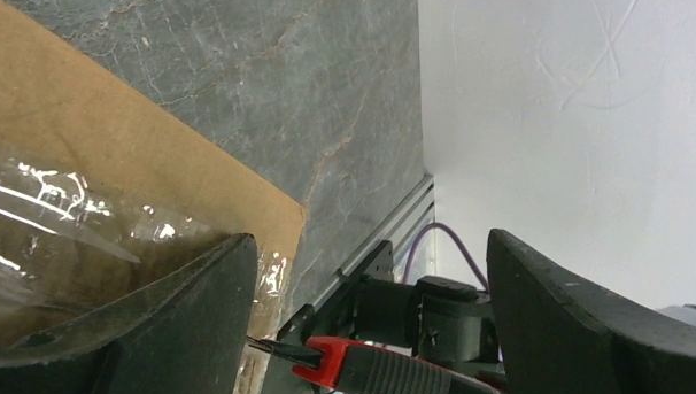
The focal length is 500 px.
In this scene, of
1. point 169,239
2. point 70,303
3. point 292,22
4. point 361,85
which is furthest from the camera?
point 361,85

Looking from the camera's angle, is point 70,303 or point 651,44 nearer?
point 70,303

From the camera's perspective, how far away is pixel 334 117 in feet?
1.485

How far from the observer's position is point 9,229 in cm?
9.1

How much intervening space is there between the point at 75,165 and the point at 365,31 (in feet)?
1.435

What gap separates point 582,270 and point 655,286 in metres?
0.097

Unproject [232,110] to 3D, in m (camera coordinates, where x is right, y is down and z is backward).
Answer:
(-0.074, -0.056, -0.324)

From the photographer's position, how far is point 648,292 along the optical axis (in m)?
0.685

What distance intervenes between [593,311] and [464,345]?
37.0 centimetres

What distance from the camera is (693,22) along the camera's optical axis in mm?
547

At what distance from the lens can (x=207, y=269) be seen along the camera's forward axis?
0.112 meters

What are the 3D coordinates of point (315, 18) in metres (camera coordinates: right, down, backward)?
(-0.027, -0.147, -0.406)

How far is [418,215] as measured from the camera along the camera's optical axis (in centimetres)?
71.0

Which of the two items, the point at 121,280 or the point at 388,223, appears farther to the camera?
the point at 388,223

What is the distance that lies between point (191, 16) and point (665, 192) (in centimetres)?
61.9

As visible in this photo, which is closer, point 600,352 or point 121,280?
point 600,352

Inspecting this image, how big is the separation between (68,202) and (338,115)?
1.212 feet

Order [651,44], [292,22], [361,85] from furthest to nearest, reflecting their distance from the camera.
1. [651,44]
2. [361,85]
3. [292,22]

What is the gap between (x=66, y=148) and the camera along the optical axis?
98mm

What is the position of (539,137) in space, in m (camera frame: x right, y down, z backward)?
(0.264, -0.082, -0.669)

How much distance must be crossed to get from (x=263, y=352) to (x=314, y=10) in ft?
1.034

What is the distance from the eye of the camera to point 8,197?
0.295ft

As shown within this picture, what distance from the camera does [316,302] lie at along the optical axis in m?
0.452
